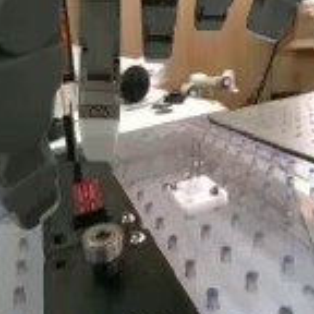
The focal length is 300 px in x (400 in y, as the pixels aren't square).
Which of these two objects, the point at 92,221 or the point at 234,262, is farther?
the point at 92,221

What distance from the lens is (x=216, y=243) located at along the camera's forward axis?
0.200 m

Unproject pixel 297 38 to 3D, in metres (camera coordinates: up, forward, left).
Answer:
(0.901, 3.003, -1.408)

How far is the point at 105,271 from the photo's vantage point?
167 millimetres

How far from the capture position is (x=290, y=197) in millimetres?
242

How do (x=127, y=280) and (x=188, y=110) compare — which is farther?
(x=188, y=110)

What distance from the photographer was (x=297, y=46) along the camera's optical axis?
2.846m

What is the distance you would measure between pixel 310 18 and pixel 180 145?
10.045 ft

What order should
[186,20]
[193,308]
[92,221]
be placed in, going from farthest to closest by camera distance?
1. [186,20]
2. [92,221]
3. [193,308]

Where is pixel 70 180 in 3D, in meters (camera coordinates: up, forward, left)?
(-0.017, 0.299, 0.087)

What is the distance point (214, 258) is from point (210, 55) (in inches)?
115.73

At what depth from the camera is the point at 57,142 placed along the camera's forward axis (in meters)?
0.716

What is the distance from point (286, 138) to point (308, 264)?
0.217m

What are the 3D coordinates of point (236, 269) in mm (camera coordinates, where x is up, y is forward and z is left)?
(-49, 177, -46)

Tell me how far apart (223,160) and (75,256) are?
0.188 m

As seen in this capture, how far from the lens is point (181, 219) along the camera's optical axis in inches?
9.00

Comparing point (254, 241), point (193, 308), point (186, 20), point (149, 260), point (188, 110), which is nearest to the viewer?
point (193, 308)

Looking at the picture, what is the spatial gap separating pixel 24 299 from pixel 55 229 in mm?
51

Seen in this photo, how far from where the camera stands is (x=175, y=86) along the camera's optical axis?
2.837 m

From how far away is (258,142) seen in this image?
0.361 meters

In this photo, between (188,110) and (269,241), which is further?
(188,110)

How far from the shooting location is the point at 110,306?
0.149m

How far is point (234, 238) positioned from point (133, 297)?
81 millimetres
